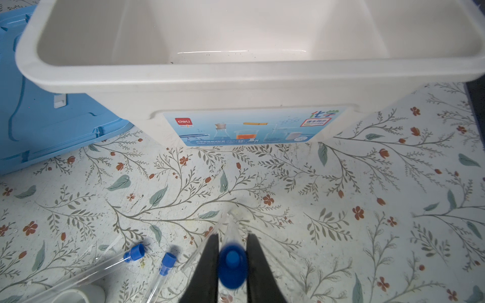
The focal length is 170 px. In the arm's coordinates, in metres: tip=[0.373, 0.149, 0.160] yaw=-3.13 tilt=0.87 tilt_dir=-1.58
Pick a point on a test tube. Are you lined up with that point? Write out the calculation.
Test tube: at (230, 223)
Spot straight below the gripper: (231, 244)
Offset right in the image ≈ 0.001 m
Offset up in the image ≈ 0.012 m
Image right, in the arm's axes = (cos(yaw), sin(yaw)) = (cos(-3.13), sin(-3.13)) = (-1.000, -0.012)
Image up, in the arm's axes = (-sin(yaw), cos(yaw)) = (0.012, -1.000)
Move = offset right * image right + offset up * image up = 0.001 * (-1.000, -0.012) + 0.012 * (0.012, -1.000) = (-0.001, -0.012) m
Goal = tip + move = (0.373, 0.149) + (-0.001, -0.012) = (0.372, 0.137) m
Distance to move = sqrt((-0.001)^2 + (-0.012)^2) = 0.012 m
Lined up (within 0.02 m)? 0.012 < 0.02, so yes
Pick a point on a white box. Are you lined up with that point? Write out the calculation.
White box: at (236, 78)
Spot straight below the gripper: (231, 244)
Offset right in the image ≈ 0.003 m
Offset up in the image ≈ 0.086 m
Image right, in the arm's axes = (cos(yaw), sin(yaw)) = (cos(-3.13), sin(-3.13)) = (-1.000, -0.012)
Image up, in the arm's axes = (-sin(yaw), cos(yaw)) = (0.012, -1.000)
Move = offset right * image right + offset up * image up = 0.003 * (-1.000, -0.012) + 0.086 * (0.012, -1.000) = (-0.002, -0.086) m
Goal = tip + move = (0.373, 0.149) + (-0.002, -0.086) = (0.371, 0.063) m
Distance to move = sqrt((-0.002)^2 + (-0.086)^2) = 0.086 m
Lined up (within 0.02 m)? 0.086 >= 0.02, so no
